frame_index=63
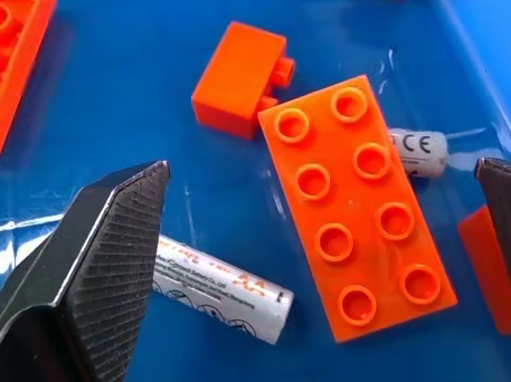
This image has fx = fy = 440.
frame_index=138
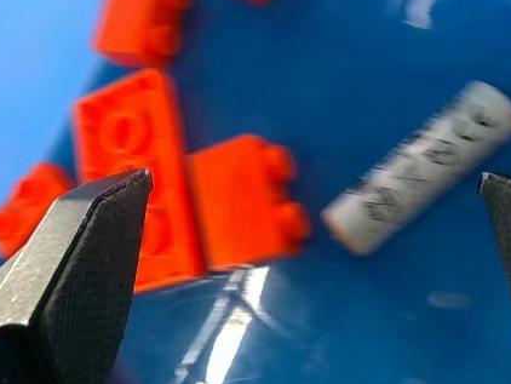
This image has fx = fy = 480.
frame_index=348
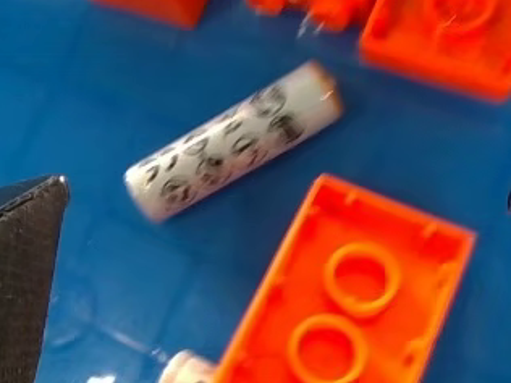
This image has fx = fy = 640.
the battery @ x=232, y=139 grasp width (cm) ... 1.4
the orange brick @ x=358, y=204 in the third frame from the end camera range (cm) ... 10.6
